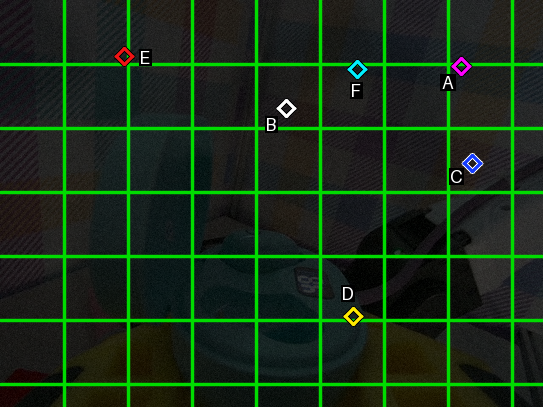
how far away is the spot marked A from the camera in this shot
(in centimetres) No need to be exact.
65
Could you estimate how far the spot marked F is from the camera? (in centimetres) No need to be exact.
75
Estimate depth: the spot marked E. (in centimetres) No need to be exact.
55
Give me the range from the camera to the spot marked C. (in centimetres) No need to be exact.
68
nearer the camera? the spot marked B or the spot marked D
spot marked D
